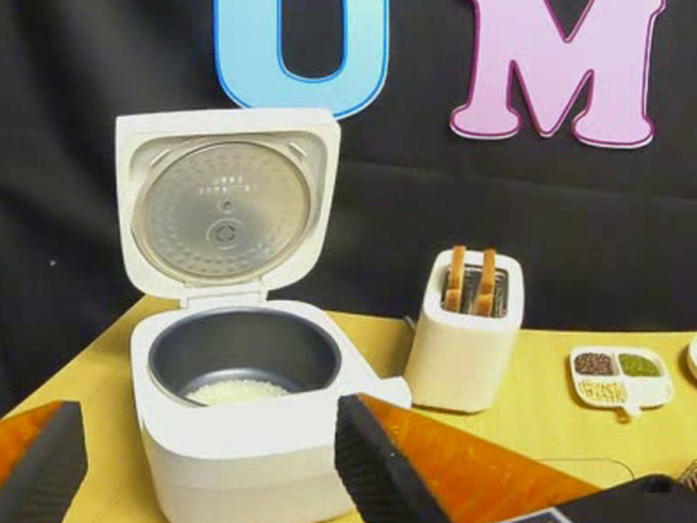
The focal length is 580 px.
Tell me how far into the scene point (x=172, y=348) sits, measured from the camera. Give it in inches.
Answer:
~23.7in.
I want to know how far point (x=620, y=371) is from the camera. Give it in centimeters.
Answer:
~77.1cm.
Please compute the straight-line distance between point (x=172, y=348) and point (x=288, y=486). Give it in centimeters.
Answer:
~23.3cm.
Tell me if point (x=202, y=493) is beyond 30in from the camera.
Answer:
No.
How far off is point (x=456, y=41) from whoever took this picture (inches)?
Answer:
~31.4in.
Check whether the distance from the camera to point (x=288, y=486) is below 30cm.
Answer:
No.
